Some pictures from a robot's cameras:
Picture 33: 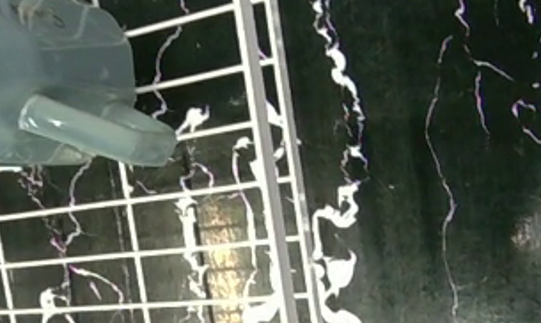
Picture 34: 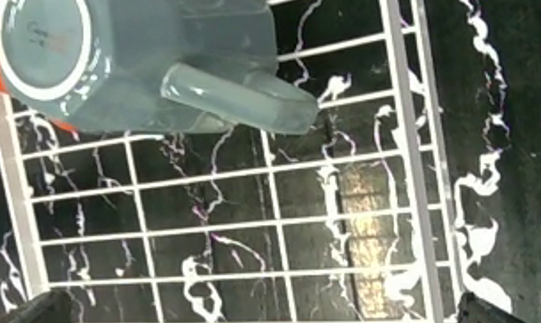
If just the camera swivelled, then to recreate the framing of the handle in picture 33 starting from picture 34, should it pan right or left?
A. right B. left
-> A
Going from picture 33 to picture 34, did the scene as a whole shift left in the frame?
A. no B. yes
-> A
